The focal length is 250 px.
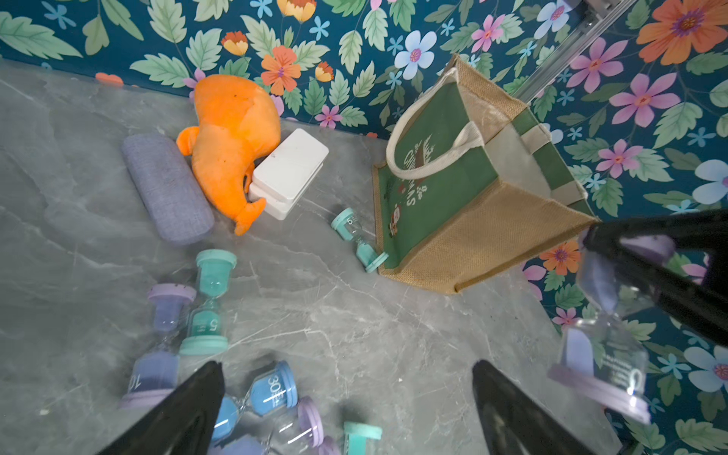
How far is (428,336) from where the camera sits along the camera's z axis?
0.415 m

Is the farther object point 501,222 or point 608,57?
point 608,57

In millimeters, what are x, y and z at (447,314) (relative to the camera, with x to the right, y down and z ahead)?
(173, 146, 457)

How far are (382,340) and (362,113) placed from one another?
0.446 m

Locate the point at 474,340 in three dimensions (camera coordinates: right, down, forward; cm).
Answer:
(22.0, 18.8, 45.6)

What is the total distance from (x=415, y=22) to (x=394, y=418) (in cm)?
58.7

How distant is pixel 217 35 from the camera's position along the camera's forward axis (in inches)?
15.34

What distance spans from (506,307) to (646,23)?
22.65 inches

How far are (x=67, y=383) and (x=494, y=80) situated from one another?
2.741 ft

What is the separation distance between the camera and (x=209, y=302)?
0.280m

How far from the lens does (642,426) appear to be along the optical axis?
512mm

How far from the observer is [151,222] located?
1.024ft

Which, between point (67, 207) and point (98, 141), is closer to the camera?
point (67, 207)

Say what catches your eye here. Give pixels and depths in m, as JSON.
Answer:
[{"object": "tabletop", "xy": [355, 315], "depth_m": 0.374}]

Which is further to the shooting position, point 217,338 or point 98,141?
point 98,141

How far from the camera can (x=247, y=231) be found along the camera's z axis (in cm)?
36.1

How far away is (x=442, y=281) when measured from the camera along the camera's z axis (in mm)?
415

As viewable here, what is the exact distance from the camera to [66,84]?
1.142ft
